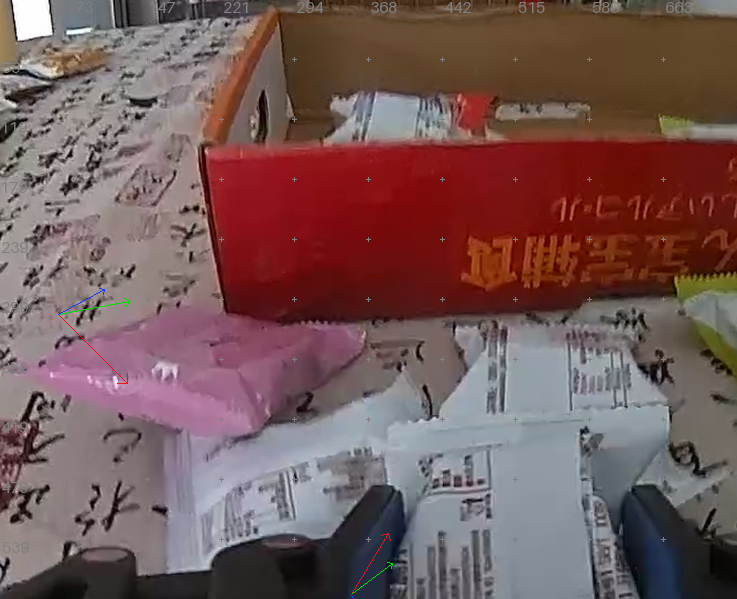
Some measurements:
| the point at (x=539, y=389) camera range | 22.0cm |
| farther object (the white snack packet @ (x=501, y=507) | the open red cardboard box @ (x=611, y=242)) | the open red cardboard box |
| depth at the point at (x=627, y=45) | 46.4cm |
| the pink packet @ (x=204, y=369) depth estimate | 22.2cm |
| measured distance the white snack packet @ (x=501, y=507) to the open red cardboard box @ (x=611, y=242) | 17.6cm |
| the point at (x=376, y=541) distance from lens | 11.6cm |
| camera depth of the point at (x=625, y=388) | 21.5cm |
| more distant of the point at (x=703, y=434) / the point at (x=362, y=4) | the point at (x=362, y=4) |
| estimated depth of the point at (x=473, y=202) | 27.2cm |
